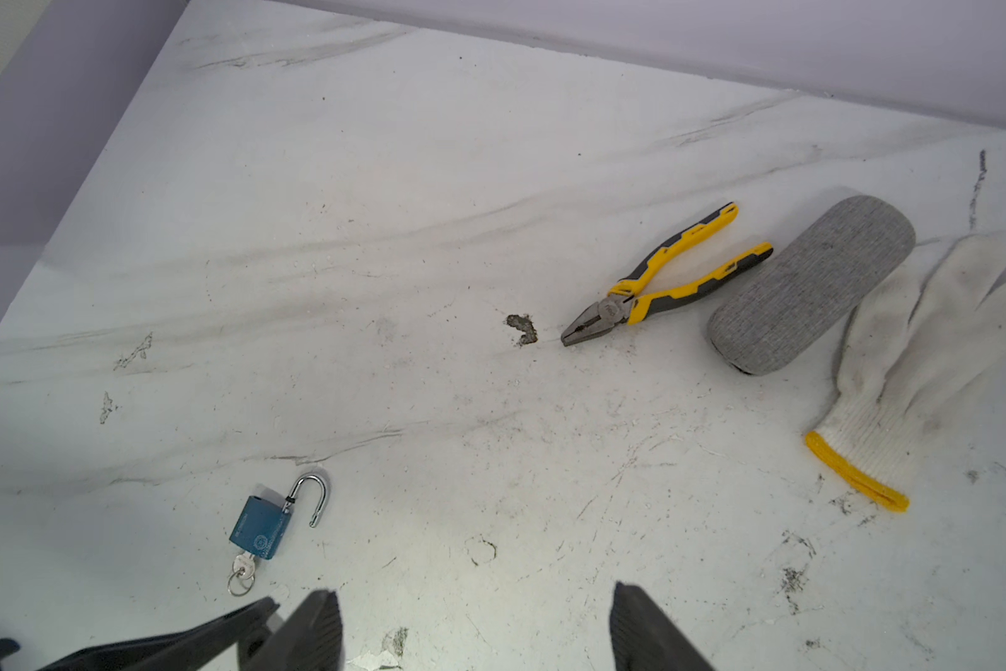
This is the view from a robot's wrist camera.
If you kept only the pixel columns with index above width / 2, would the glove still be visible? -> yes
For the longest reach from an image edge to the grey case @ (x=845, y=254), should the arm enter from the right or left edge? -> left
